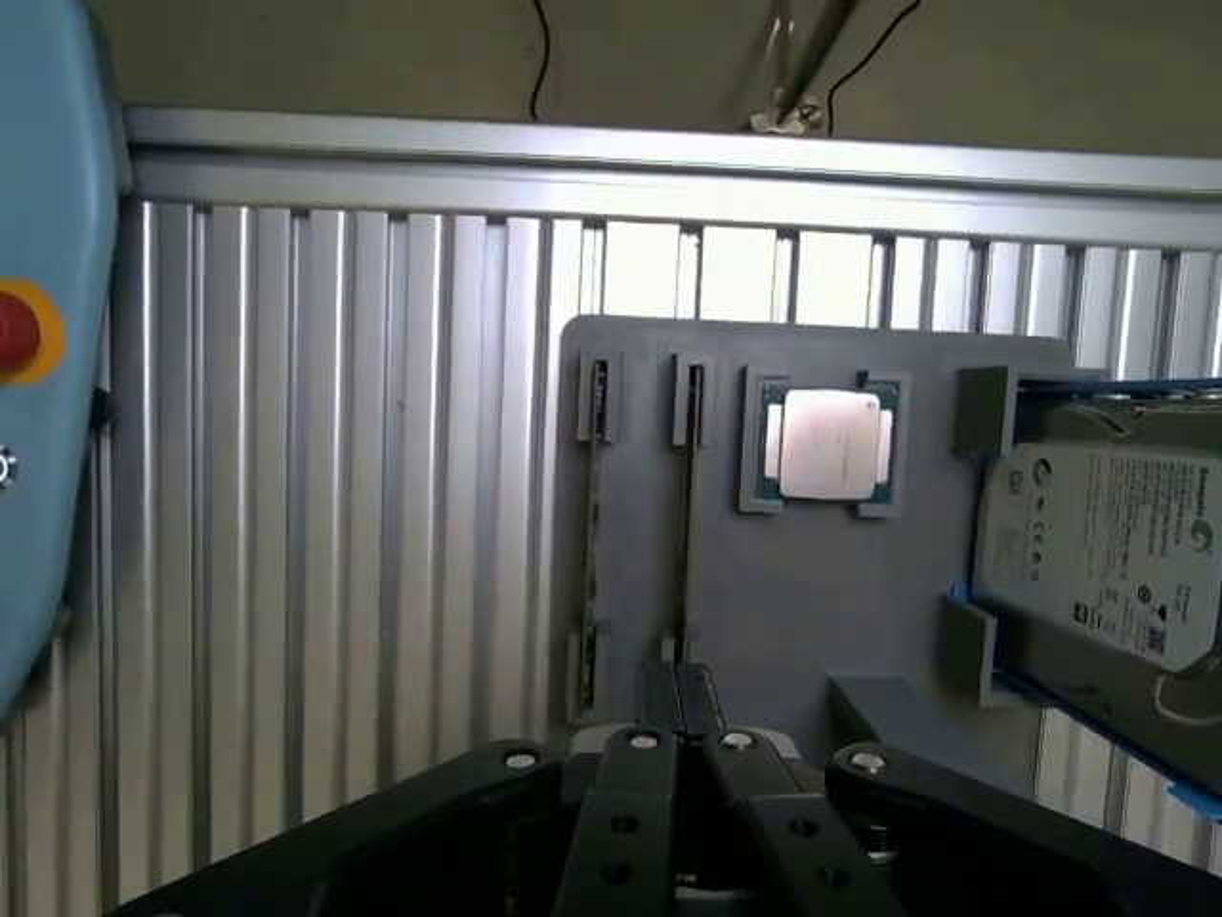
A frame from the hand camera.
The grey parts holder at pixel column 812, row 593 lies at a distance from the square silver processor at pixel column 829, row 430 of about 69 mm.
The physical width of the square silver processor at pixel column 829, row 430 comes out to 38 mm.
